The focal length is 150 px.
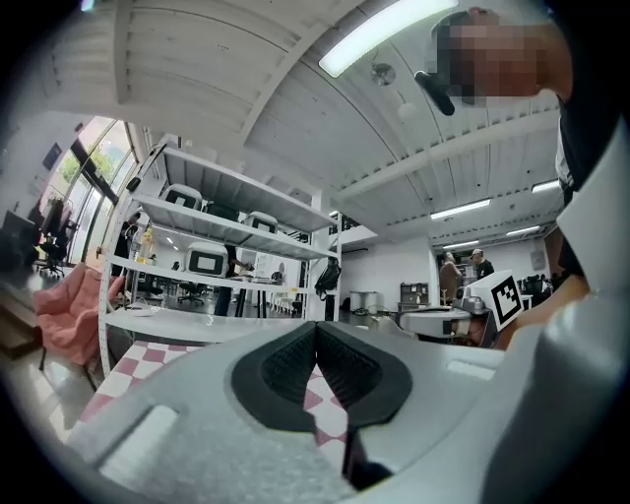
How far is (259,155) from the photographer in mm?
1878

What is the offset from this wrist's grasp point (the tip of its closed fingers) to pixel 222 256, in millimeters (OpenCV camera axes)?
(-708, -2, 923)

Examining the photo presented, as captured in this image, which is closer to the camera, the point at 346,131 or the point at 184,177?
the point at 184,177

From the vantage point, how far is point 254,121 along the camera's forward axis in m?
1.344

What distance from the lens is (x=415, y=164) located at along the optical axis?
1804mm

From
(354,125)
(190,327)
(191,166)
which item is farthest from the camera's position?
(354,125)

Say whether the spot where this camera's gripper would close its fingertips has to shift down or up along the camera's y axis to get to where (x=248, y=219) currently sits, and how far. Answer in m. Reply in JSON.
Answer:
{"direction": "up", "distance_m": 0.343}

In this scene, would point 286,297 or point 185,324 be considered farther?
point 286,297

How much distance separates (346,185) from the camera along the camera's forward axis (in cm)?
278.0

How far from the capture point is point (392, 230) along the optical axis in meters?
4.203

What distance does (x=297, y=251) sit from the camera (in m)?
1.685

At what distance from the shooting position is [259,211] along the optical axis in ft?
5.698

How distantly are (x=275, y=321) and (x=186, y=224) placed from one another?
4.366 feet

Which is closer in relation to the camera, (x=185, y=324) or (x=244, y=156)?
(x=185, y=324)

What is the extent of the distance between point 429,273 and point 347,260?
10.704ft

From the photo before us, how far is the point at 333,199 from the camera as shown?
295.0 centimetres

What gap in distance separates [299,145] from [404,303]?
16.697 feet

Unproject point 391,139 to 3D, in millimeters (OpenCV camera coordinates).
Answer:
(1068, -1541, 1655)

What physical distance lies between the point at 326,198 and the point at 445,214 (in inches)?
97.29

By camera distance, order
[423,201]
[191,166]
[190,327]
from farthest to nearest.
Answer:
[423,201], [191,166], [190,327]

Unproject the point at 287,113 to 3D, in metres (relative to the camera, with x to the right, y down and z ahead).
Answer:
(-0.330, -1.690, 1.447)

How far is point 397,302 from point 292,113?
5684 millimetres

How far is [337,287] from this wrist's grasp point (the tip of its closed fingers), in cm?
164.9

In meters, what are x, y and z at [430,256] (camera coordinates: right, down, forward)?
(4.113, 0.240, 4.493)

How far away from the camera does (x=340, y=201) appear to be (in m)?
2.965

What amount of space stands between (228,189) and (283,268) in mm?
3994

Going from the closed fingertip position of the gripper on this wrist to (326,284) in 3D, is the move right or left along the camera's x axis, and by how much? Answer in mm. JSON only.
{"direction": "right", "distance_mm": 116}
